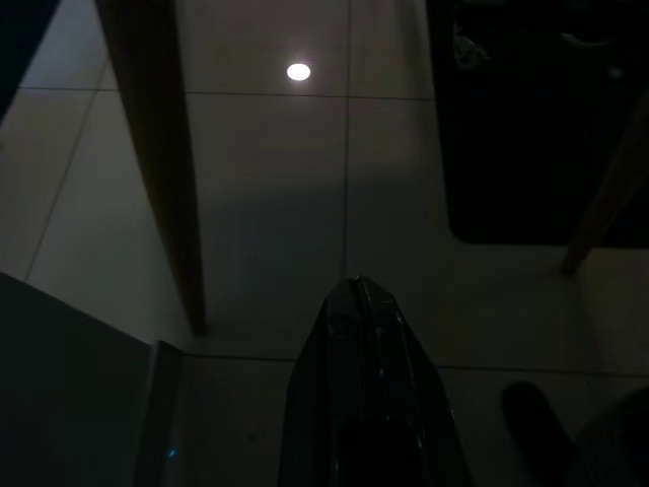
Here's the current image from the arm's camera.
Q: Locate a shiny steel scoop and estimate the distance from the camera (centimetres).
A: Shiny steel scoop not found.
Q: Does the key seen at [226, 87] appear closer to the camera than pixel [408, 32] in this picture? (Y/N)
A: No key visible.
Q: From this vantage point, how far off is the table leg seen at [161, 171]? I need it in centimetres. Just the number.
A: 38.2
